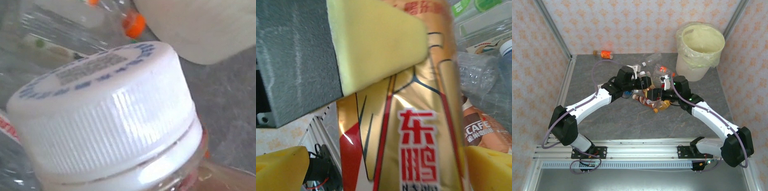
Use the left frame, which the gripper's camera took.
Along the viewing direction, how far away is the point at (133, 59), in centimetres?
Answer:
The point at (133, 59) sits about 7.5 centimetres away.
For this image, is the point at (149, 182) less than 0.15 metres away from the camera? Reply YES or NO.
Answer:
YES
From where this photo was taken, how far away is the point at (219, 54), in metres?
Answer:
0.454 metres or so.
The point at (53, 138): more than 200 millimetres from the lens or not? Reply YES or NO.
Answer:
NO
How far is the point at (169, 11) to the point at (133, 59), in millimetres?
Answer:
About 359 millimetres apart.
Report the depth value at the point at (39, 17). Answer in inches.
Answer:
That's 11.8 inches.
